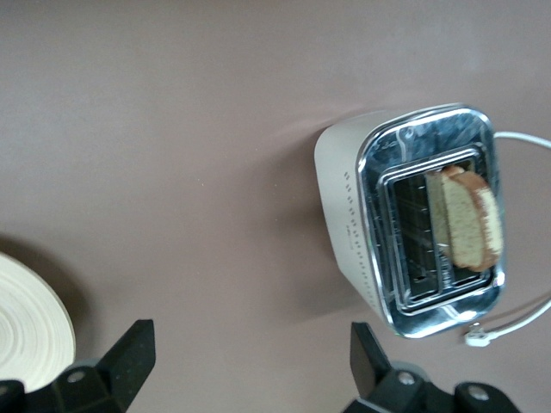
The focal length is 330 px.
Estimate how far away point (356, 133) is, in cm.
35.2
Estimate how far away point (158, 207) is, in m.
0.47
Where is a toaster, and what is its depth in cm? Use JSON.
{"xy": [374, 158], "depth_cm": 31.6}
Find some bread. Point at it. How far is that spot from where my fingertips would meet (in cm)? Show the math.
Where the fingertips would meet: pixel (255, 329), depth ≈ 16.4 cm
Bread: pixel (461, 200), depth ≈ 31.2 cm
Ahead = object depth - fingertip depth = 31.2 - 16.4 = 14.8 cm
Right of the fingertips ≈ 18.4 cm
Down from the fingertips ≈ -6.7 cm
Total distance = √(ahead² + right² + down²) = √(14.8² + 18.4² + (-6.7)²) = 24.5 cm
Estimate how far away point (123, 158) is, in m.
0.45
